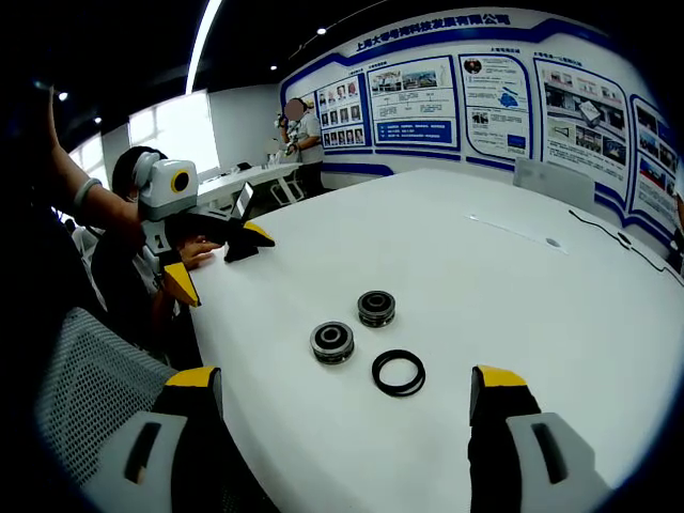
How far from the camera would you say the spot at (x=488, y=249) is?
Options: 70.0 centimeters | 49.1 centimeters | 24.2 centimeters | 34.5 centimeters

34.5 centimeters

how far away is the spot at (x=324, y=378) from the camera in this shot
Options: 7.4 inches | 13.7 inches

7.4 inches

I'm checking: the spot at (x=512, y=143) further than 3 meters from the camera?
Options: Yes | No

No

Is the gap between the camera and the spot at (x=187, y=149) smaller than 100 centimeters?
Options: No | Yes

No

